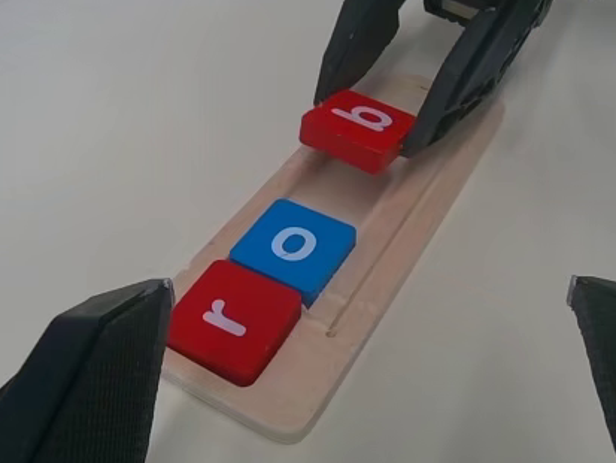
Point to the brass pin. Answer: I'd need a view that shows the brass pin, and this one doesn't.
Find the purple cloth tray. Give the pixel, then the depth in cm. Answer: I don't see the purple cloth tray anywhere in the frame.
